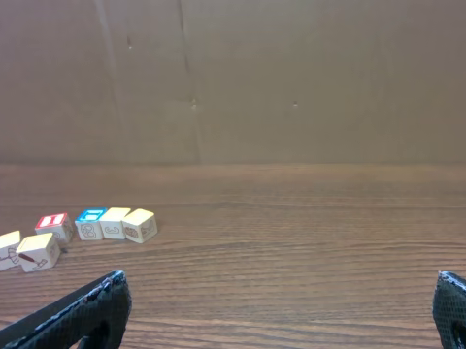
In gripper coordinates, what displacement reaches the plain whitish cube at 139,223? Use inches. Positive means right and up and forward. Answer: (-7.1, -6.1, 10.5)
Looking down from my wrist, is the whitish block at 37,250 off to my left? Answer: yes
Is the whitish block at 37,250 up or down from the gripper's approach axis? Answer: down
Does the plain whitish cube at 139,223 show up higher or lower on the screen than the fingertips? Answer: higher
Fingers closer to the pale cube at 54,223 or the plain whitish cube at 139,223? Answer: plain whitish cube
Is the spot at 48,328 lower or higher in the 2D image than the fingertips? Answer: lower
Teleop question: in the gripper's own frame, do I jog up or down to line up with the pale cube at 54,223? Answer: down
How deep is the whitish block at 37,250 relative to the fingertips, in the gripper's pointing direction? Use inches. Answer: 8.4
